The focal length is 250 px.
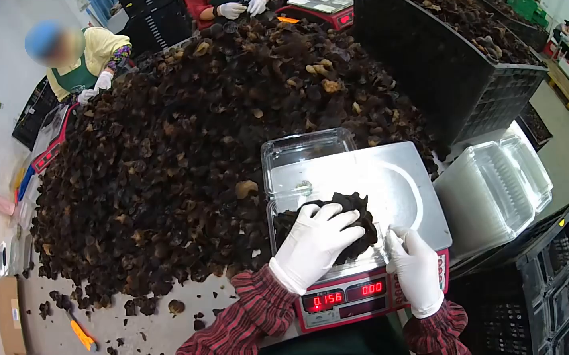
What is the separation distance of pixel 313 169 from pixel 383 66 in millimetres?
452

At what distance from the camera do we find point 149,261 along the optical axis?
0.50m

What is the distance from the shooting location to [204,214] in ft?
1.71

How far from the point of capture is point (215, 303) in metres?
0.45

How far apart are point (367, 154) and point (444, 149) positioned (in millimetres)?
282

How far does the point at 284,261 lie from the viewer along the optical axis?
11.47 inches

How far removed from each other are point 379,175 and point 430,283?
0.705 feet

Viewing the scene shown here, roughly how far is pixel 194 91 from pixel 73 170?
396mm

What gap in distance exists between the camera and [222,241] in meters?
0.48

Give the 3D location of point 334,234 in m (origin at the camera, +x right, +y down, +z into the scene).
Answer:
(0.064, 0.072, 0.301)

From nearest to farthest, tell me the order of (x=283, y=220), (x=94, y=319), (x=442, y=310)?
(x=442, y=310) → (x=283, y=220) → (x=94, y=319)

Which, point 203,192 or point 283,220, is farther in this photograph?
point 203,192

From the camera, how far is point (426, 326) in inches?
9.37

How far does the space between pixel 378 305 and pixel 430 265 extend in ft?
0.53

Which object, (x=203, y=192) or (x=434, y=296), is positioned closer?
(x=434, y=296)

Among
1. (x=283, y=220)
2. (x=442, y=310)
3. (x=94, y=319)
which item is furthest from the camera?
(x=94, y=319)

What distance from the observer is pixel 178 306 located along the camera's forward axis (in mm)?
446

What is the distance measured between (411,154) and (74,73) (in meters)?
1.61

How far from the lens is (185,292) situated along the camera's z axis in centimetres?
47.5

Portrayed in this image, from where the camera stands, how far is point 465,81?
0.41m

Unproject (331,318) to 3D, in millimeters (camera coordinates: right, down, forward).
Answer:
(85, 247, 374)

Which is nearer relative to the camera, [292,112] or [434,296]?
[434,296]

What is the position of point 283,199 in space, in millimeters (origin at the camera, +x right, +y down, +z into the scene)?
(-1, 38, 425)
